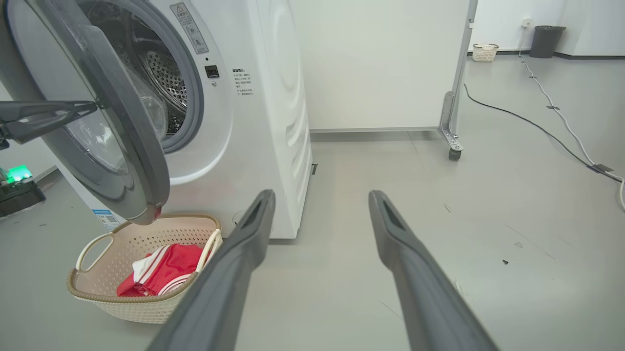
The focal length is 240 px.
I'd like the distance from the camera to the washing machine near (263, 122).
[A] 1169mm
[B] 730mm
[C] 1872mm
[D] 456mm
[D]
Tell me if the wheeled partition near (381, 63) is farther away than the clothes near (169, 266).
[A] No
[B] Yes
[B]
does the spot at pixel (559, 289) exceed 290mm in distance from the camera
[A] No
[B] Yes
[B]
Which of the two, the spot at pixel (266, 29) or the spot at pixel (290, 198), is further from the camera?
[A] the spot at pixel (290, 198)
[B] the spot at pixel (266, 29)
[A]
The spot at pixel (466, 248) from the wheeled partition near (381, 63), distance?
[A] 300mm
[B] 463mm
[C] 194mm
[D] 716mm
[D]
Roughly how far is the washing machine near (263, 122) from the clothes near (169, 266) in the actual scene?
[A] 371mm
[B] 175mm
[A]
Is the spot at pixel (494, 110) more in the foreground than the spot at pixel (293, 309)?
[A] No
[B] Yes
[A]
